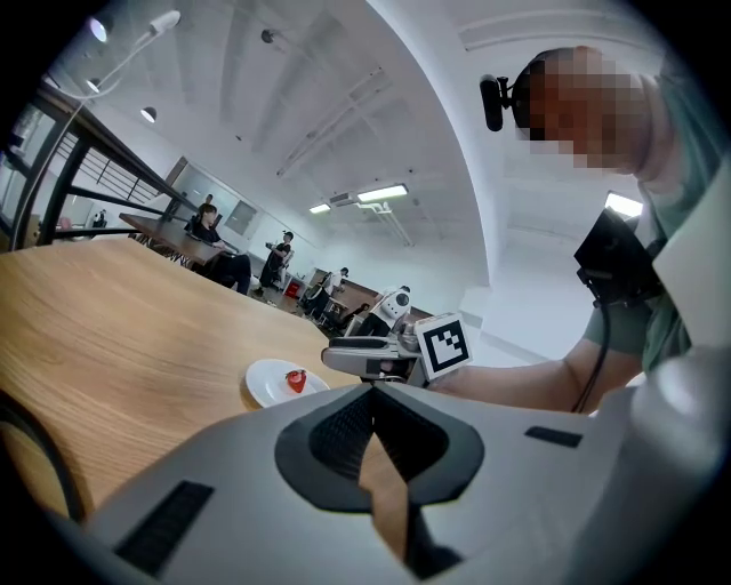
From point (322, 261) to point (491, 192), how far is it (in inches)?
218.42

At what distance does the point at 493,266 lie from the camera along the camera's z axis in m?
2.195

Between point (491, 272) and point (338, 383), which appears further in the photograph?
point (491, 272)

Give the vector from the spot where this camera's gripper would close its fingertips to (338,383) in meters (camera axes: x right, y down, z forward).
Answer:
(-0.078, 0.148, 0.258)

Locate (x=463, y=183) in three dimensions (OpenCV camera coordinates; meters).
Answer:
(0.735, -0.883, 1.114)

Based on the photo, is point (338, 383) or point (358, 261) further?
point (358, 261)

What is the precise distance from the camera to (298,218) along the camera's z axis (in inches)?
212.90

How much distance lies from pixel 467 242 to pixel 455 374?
3602 mm

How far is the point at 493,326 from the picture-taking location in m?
2.330

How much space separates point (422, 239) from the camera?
12.387 ft

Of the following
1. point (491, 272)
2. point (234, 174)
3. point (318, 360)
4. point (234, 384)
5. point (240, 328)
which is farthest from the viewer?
point (234, 174)

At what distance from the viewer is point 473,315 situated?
7.843 feet

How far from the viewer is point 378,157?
8.559ft

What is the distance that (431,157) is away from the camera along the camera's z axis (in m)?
2.111

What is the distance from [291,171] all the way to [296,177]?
0.990 feet

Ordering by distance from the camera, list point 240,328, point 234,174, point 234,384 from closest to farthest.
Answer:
point 234,384 < point 240,328 < point 234,174

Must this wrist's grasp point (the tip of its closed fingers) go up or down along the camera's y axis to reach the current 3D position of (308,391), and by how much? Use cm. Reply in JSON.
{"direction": "down", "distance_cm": 11.3}

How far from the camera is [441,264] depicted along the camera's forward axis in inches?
130.11

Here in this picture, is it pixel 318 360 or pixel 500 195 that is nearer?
pixel 318 360

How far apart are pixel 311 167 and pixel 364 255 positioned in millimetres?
2766

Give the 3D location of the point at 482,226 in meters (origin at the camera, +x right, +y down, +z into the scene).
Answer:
(1.097, -0.671, 1.433)

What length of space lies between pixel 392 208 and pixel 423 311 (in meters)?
2.403

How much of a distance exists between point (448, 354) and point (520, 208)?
317.6cm

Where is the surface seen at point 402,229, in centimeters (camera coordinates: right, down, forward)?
(70.9, -141.9, 348.8)

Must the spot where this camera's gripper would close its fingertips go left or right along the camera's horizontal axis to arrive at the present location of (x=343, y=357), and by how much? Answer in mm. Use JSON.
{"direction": "left", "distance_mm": 41}

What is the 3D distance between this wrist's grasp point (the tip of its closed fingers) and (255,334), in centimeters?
37.0

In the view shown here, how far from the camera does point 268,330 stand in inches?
16.64
